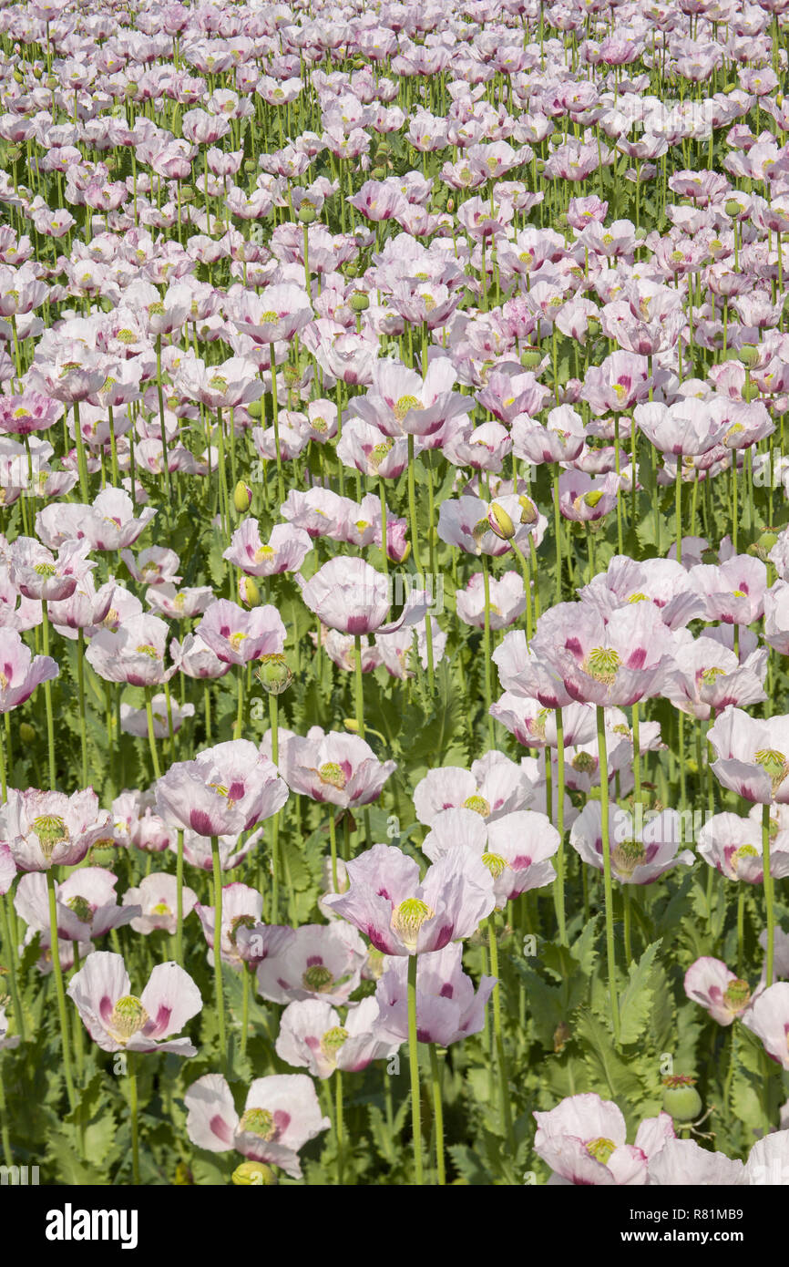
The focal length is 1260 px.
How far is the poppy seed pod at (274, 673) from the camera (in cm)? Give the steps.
Edge pixels: (264, 656), (283, 693)
Real size ≈ 7.9 cm
Size in pixels = √((283 − 264)² + (693 − 656)²) = 42 px
Depth = focal length × real size / size in pixels = 1260 × 7.9 / 42 = 237.0 cm
